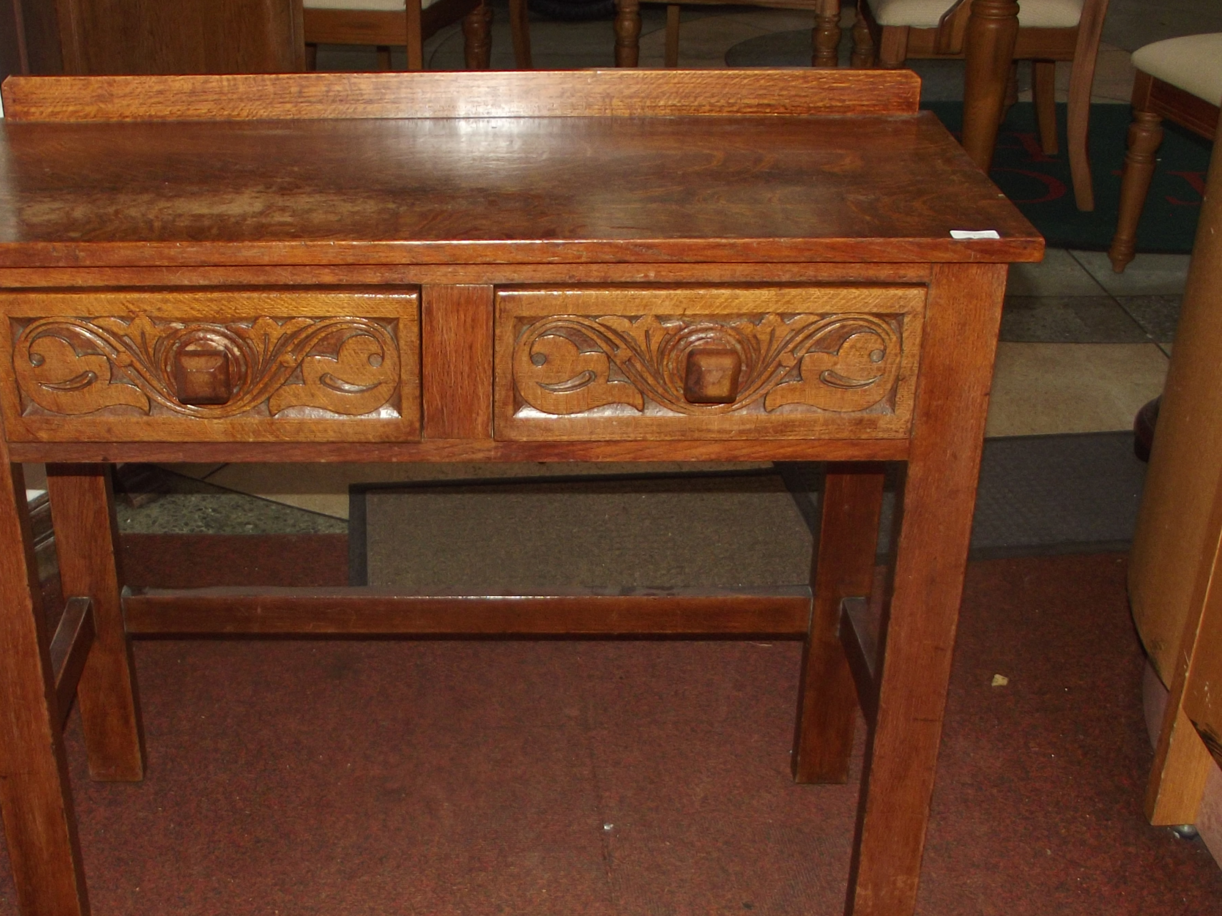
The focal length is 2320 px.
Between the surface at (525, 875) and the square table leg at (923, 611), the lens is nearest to the square table leg at (923, 611).
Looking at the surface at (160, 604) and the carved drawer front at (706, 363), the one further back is the surface at (160, 604).
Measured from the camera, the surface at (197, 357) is 2.1 meters away.
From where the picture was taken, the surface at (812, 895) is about 2.6 meters away.
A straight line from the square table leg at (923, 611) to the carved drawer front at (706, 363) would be 0.3 meters long.
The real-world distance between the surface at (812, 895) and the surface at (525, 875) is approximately 0.3 meters.
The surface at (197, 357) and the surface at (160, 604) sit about 0.6 meters from each other.
